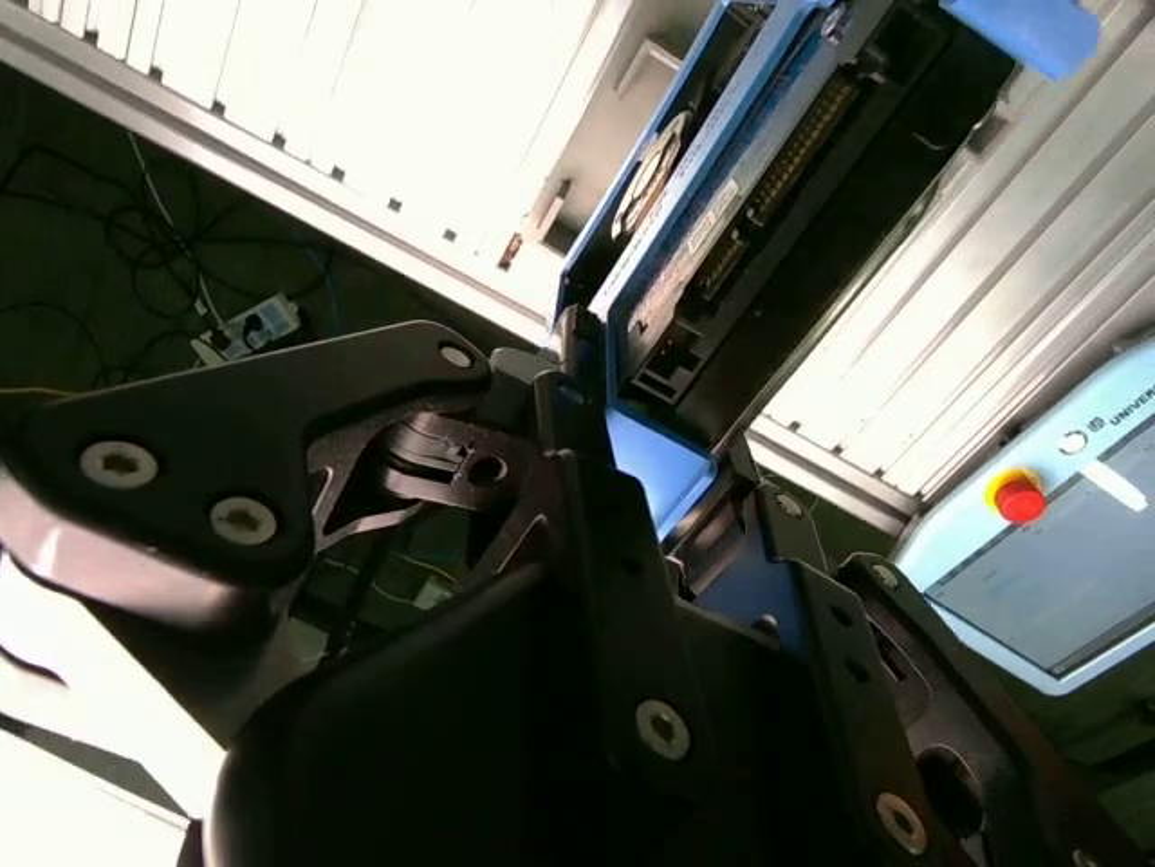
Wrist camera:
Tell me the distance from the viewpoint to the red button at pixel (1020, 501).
48.0cm
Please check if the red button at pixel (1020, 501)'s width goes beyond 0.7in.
Yes
